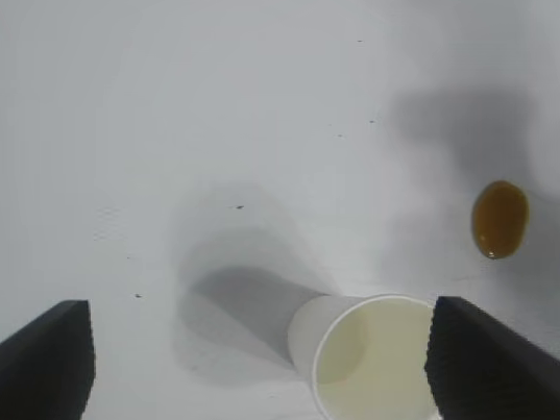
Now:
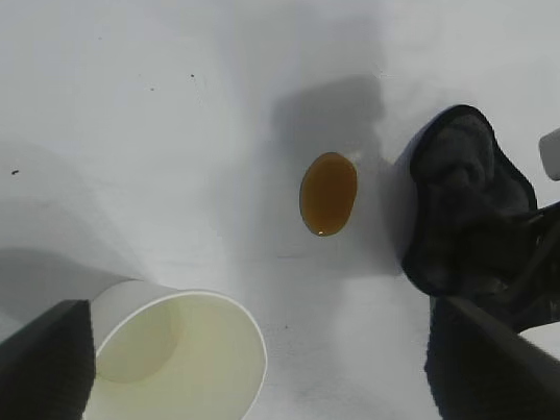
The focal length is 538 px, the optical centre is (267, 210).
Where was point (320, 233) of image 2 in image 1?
[491, 256]
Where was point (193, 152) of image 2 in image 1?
[373, 186]
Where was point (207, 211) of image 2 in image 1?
[386, 235]
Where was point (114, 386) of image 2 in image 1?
[315, 384]
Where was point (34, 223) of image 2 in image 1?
[252, 247]
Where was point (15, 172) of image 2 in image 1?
[239, 207]
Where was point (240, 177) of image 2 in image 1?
[414, 206]
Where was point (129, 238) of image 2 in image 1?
[323, 259]
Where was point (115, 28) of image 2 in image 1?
[309, 89]
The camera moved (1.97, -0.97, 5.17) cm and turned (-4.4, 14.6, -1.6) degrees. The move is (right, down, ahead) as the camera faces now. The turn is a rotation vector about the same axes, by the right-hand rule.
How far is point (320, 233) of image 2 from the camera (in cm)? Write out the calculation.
Same point in image 1: (491, 256)
Lens distortion: small
Without the rotation = (491, 256) rotated by (4.4, -14.6, 1.6) degrees = (341, 217)
Disparity in x = 341 - 320 = 21 px
Pixels from centre = 341 - 267 = 74 px
Depth = (focal length × move right - pixels from centre × move ahead) / disparity = (538 × 1.97 - 74 × 5.17) / 21 = (1059.86 - 382.58) / 21 = 677.28 / 21 = 32.3 cm
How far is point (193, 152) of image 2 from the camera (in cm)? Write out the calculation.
Same point in image 1: (373, 186)
Lens distortion: small
Without the rotation = (373, 186) rotated by (4.4, -14.6, 1.6) degrees = (236, 146)
Disparity in x = 236 - 193 = 43 px
Pixels from centre = 236 - 267 = -31 px
Depth = (focal length × move right - pixels from centre × move ahead) / disparity = (538 × 1.97 - (-31) × 5.17) / 43 = (1059.86 - (-160.27)) / 43 = 1220.13 / 43 = 28.4 cm
